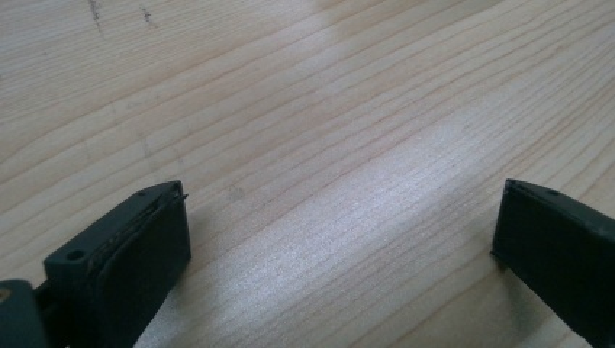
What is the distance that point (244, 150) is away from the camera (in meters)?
0.113

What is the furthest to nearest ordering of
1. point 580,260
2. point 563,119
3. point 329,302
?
point 563,119, point 329,302, point 580,260

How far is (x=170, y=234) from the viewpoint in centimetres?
7.6

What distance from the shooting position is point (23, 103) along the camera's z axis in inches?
4.87

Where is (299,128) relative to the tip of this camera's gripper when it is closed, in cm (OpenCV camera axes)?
(-1.3, -2.4, 0.3)

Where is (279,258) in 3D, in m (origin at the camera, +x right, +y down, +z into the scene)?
(-0.009, 0.026, 0.096)

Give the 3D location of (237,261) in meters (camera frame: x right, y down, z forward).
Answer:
(-0.022, 0.027, 0.096)

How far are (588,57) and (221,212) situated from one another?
0.161 m

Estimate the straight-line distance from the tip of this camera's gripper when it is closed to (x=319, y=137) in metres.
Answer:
0.022

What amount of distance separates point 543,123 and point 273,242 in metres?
0.108

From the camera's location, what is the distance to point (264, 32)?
0.458ft

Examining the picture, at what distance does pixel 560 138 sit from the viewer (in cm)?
11.4

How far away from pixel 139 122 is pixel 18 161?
44 mm

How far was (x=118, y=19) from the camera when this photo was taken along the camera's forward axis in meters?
0.145

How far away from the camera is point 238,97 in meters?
0.124

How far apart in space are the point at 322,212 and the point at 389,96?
0.180 ft

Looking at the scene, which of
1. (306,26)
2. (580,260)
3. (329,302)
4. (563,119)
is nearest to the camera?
(580,260)

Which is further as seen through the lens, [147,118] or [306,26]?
[306,26]

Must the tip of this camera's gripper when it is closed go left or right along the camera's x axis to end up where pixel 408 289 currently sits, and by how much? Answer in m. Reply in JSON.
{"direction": "right", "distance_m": 0.020}

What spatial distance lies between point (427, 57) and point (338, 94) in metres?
0.043

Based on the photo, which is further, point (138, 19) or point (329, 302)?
point (138, 19)

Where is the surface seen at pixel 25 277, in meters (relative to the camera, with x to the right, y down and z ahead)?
(-0.085, 0.031, 0.095)

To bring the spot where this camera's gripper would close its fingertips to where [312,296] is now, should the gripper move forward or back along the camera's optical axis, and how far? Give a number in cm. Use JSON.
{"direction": "back", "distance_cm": 2.3}

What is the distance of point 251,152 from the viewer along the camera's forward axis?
11.3 centimetres

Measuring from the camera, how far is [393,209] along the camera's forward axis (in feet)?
0.336

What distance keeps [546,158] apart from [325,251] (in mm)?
85

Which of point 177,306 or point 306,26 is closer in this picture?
point 177,306
